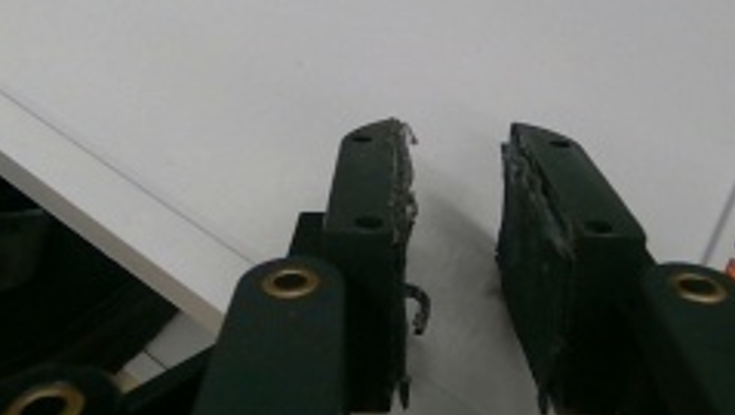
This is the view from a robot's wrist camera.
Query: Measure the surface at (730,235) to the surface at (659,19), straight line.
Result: 6.1cm.
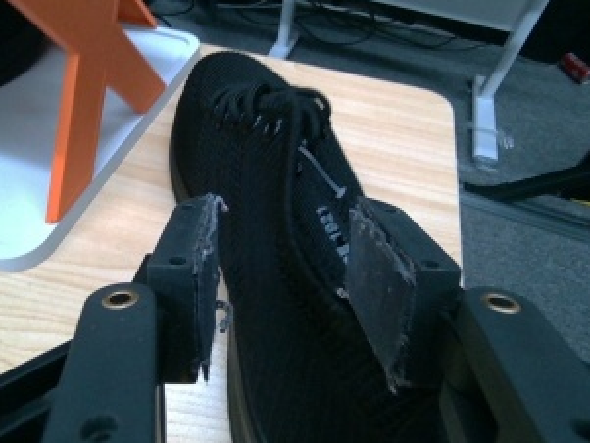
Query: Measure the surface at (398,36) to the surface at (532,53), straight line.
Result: 55.9cm.
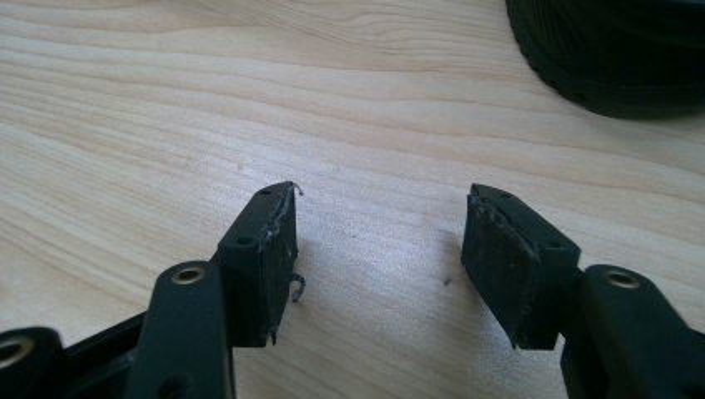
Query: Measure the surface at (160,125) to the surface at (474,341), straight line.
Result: 12.7cm.
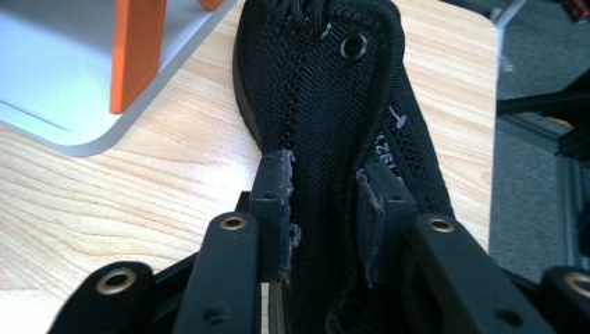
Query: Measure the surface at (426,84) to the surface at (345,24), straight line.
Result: 16.3cm.
